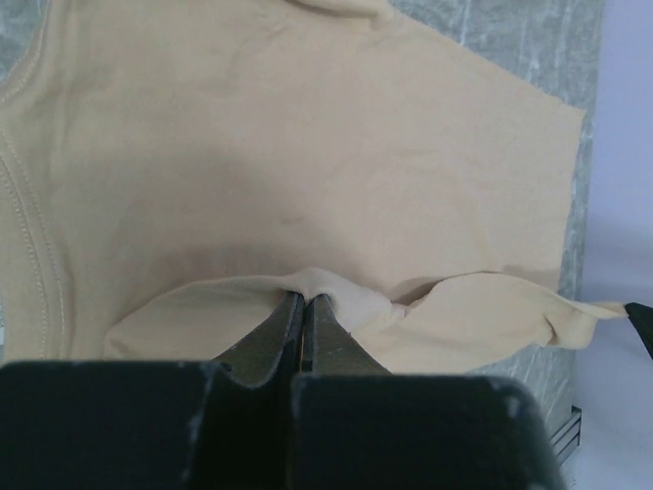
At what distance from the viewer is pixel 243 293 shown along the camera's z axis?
0.838 feet

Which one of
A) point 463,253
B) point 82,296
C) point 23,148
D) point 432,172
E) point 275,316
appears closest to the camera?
point 275,316

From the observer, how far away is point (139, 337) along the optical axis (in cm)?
22.4

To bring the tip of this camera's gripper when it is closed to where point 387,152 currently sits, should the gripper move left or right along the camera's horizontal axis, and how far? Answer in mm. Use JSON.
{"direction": "right", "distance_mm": 58}

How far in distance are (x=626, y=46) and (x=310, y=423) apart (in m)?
0.785

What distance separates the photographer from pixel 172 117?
0.741ft

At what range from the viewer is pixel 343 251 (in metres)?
0.319

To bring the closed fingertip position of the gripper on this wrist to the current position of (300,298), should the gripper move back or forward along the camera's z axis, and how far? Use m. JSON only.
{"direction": "back", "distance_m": 0.021}

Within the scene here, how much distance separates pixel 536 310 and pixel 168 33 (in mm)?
510

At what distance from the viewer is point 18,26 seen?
0.180 m

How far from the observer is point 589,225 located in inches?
25.73

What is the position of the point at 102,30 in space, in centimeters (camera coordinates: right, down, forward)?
(-11.3, -11.0, 20.0)

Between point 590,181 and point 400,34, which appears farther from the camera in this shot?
point 590,181

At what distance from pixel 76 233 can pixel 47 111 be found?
60 mm

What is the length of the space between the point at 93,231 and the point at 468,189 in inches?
13.68

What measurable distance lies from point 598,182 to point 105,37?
2.312 ft

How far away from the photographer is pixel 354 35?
0.985 ft

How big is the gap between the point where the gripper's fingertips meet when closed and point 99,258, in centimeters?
13.1

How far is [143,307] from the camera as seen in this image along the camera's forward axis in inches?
8.84

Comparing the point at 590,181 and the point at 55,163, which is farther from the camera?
the point at 590,181

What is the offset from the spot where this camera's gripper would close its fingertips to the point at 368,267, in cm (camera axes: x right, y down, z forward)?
(4.3, -0.1, 18.9)

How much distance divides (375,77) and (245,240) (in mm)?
171

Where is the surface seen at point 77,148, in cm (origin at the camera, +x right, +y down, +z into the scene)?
(-12.5, -5.0, 19.9)

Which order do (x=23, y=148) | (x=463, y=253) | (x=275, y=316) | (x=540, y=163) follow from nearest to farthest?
(x=275, y=316) < (x=23, y=148) < (x=463, y=253) < (x=540, y=163)

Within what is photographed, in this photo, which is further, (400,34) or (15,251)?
(400,34)

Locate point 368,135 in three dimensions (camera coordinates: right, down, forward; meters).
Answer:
(0.035, -0.090, 0.321)

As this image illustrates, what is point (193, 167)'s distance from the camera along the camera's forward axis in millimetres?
237
